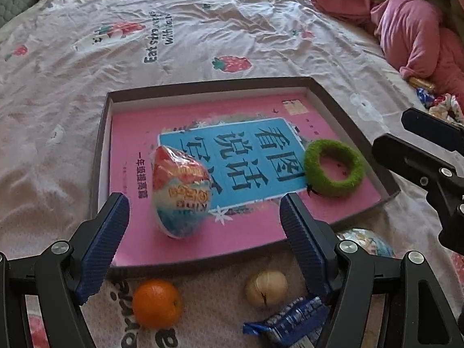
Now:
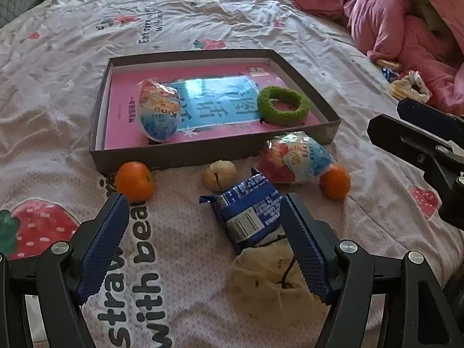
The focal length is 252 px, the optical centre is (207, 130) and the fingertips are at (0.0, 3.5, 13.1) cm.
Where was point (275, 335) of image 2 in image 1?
out of view
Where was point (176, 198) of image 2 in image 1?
[211, 317]
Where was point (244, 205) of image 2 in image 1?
[298, 335]
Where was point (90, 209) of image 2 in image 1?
[105, 334]
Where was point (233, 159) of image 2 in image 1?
[278, 255]
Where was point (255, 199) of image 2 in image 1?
[311, 327]
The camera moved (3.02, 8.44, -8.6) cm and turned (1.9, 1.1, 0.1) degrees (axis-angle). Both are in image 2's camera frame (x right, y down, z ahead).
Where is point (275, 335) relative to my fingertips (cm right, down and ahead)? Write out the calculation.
Match in image 1: out of view, so can't triangulate
Estimated depth ≈ 13.7 cm
Right of the camera ≈ 5.2 cm
Down from the camera ≈ 15.5 cm
From the fingertips = (right, down, depth) − fingertips = (5.2, 15.5, 13.7) − (0.0, 3.5, 13.1) = (5.2, 12.0, 0.6) cm
Would closing now pinch that exact spot? no
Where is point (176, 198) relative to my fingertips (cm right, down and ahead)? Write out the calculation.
Match in image 1: (211, 317)
Lens distortion: too large to triangulate
Estimated depth ≈ 23.6 cm
Right of the camera ≈ -3.0 cm
Down from the camera ≈ 6.6 cm
From the fingertips = (right, down, depth) − fingertips = (-3.0, 6.6, 23.6) − (0.0, 3.5, 13.1) = (-3.0, 3.1, 10.5) cm
Would closing now pinch that exact spot? no
